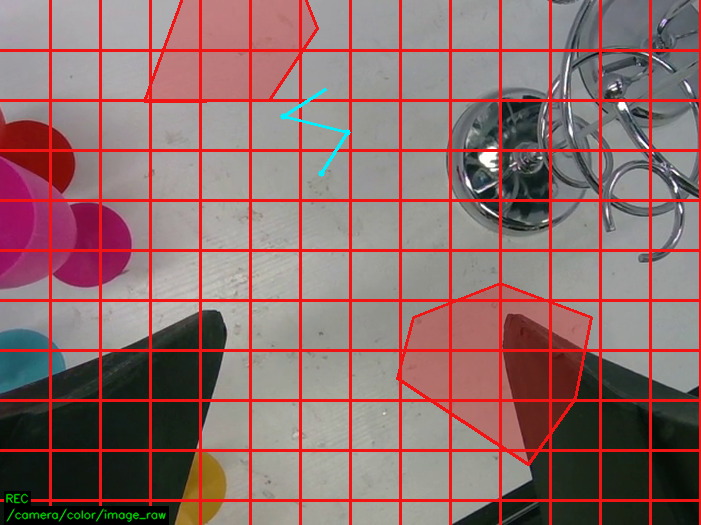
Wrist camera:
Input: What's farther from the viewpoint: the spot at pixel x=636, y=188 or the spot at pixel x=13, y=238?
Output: spot at pixel x=636, y=188
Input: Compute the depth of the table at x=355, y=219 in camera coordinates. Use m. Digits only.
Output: 0.453
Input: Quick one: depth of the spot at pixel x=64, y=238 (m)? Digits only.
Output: 0.309
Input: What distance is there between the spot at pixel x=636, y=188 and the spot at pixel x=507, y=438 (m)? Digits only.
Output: 0.295
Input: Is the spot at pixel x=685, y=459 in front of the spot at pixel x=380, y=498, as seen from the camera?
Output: Yes
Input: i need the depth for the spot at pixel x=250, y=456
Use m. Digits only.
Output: 0.432
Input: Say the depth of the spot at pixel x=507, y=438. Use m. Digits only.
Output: 0.457
